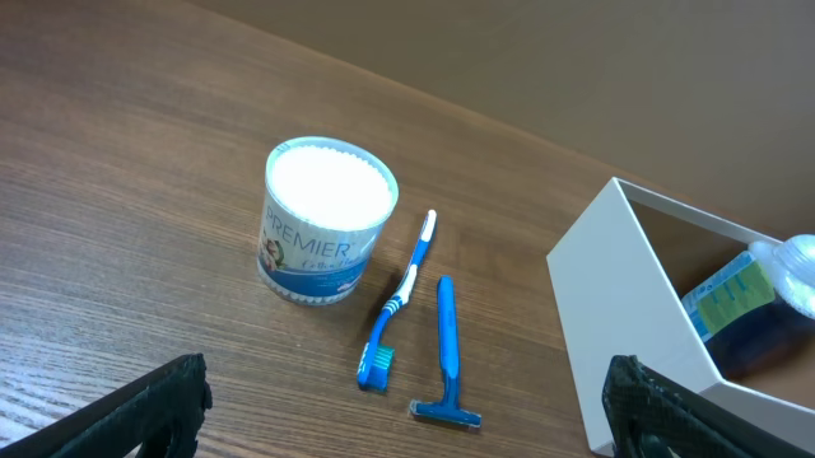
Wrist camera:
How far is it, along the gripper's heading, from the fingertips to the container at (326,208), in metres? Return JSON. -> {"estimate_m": 0.142}
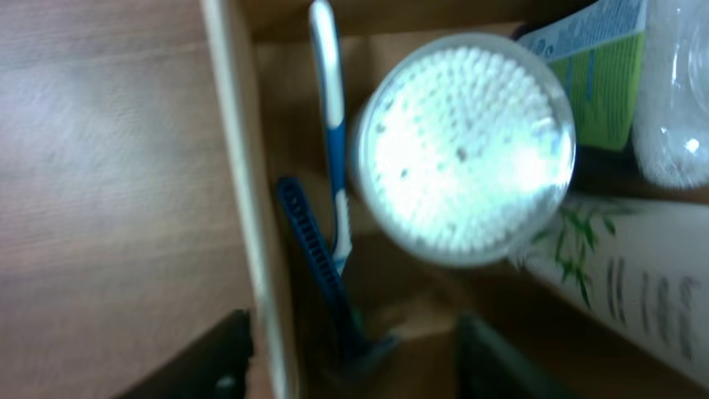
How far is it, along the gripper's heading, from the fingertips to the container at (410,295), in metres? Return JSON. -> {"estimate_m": 0.101}
